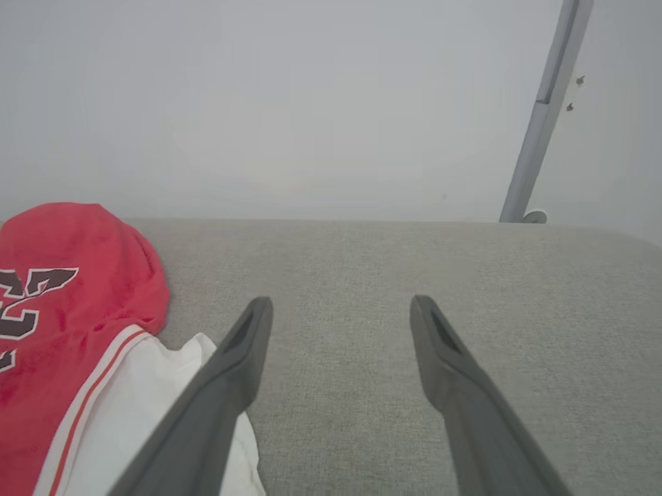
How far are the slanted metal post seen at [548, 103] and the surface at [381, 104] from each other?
278 millimetres
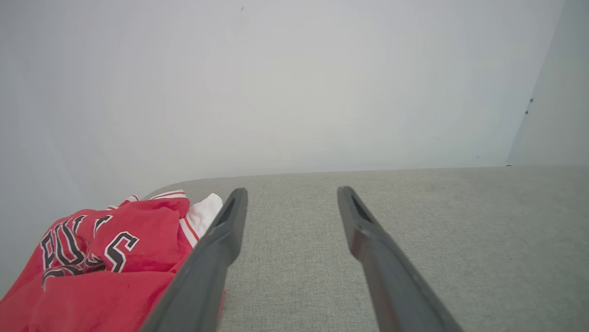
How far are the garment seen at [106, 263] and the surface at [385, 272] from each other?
265 millimetres
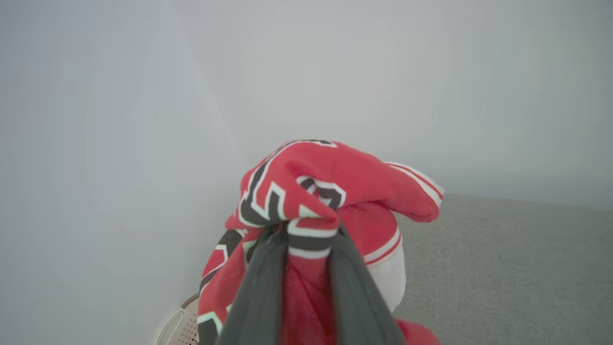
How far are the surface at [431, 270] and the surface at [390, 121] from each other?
301 millimetres
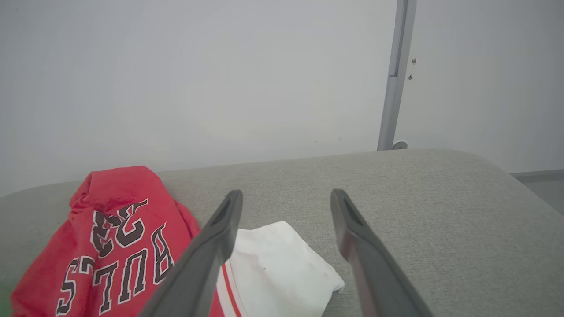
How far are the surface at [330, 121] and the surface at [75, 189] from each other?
598 millimetres
